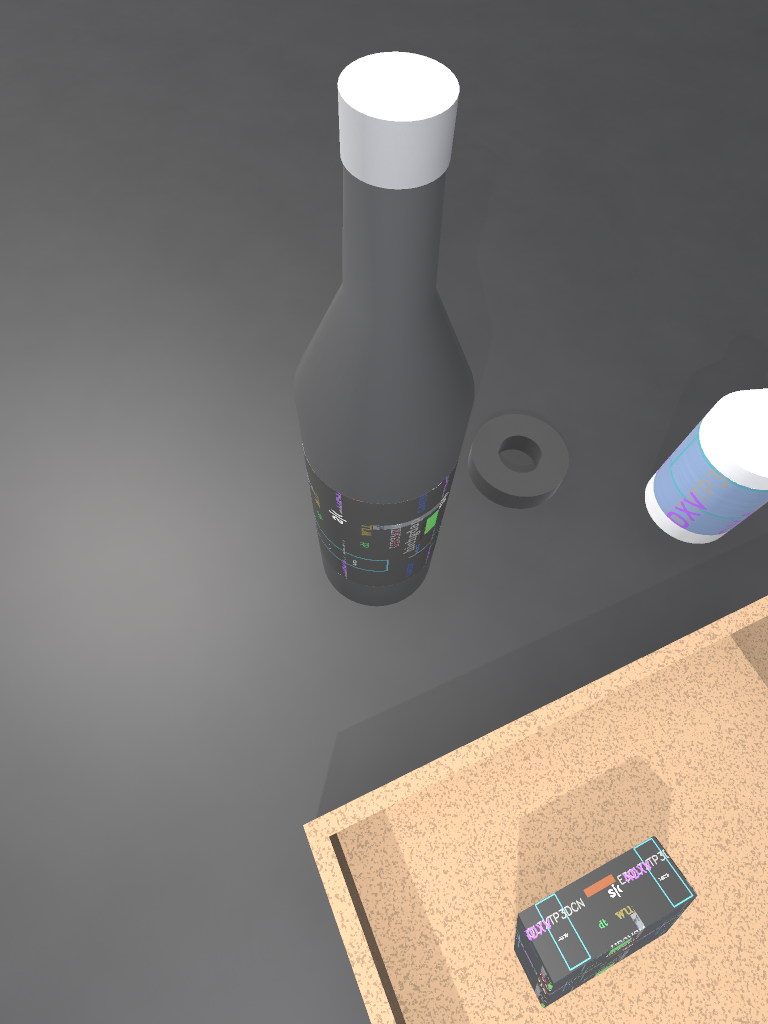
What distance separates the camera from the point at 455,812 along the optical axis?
341 mm

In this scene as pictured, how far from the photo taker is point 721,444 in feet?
1.146

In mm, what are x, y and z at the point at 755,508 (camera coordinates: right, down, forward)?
(238, -2, 379)

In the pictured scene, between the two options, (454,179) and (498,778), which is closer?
(498,778)

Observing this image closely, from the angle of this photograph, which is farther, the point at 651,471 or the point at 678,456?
the point at 651,471

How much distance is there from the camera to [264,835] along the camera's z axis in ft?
1.101

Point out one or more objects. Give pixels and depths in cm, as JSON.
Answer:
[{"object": "box", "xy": [600, 919], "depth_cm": 26.0}]

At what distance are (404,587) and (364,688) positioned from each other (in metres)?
0.068

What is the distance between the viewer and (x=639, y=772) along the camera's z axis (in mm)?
353

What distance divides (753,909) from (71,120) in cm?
88.0

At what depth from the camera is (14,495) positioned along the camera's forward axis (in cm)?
42.7

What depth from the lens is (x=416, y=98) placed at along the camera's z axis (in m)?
0.143

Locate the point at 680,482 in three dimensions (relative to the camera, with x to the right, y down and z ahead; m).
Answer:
(0.197, -0.020, 0.392)

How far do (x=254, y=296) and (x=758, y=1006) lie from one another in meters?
0.582

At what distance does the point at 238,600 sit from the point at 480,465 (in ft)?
0.636

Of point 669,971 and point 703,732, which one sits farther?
point 703,732

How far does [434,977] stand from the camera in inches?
12.07

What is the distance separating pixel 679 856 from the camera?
1.097 ft
